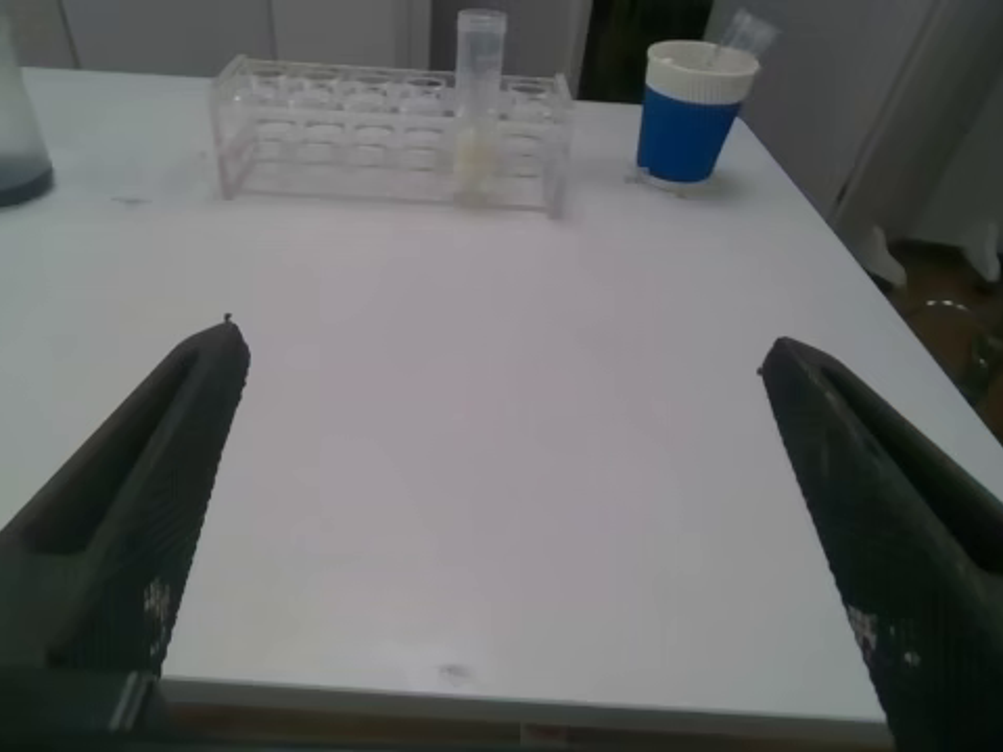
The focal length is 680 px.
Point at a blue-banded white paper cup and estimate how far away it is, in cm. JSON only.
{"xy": [696, 82], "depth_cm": 46.0}
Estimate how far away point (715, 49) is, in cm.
49.5
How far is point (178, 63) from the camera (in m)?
1.338
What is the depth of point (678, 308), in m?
0.400
